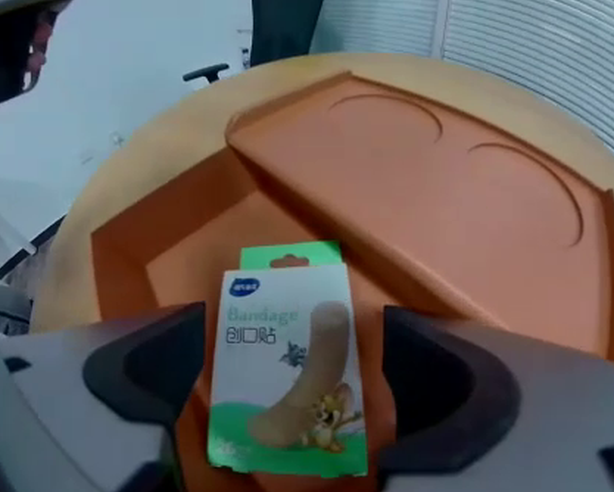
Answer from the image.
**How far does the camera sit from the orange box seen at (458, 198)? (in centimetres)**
10.4

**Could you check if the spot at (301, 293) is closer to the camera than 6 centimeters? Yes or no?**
No.

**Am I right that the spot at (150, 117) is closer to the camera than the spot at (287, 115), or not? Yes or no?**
No.

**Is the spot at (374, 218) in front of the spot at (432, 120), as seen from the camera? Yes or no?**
Yes.

